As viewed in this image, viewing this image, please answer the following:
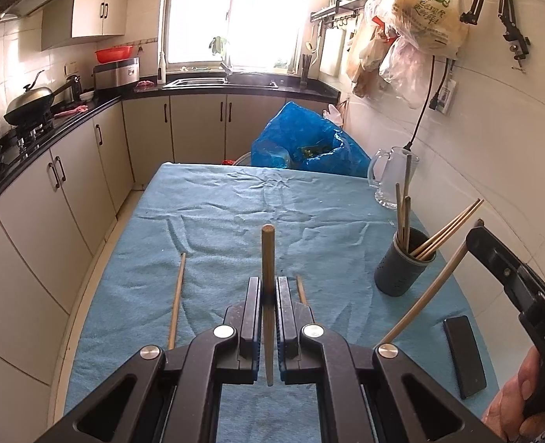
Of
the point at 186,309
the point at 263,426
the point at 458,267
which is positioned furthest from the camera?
the point at 458,267

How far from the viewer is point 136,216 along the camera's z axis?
0.443 m

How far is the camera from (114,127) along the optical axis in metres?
1.200

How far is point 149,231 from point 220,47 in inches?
63.27

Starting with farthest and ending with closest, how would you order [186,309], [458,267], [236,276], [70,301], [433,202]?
[70,301], [433,202], [458,267], [236,276], [186,309]

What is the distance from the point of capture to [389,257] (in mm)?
361

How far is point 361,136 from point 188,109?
1.047 meters

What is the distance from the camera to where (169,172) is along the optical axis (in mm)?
585

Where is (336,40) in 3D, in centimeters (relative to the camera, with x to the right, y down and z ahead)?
(43.1, -120.9, 122.7)

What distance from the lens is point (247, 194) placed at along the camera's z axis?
551 millimetres

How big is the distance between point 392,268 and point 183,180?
50.1cm

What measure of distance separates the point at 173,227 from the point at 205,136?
1222mm

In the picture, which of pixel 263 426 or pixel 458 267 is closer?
pixel 263 426

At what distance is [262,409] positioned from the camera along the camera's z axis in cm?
22.2

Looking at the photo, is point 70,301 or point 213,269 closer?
point 213,269

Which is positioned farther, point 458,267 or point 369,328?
point 458,267

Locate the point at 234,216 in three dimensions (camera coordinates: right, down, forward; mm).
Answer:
(-77, -11, 486)

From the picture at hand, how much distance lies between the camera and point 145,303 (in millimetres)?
306

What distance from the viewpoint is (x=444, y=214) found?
591 mm

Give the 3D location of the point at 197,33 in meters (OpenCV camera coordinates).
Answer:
(-0.616, -1.579, 1.477)

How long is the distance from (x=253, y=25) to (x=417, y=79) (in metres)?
1.577

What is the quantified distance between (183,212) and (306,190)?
30.1 cm

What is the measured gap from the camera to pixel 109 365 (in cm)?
21.9
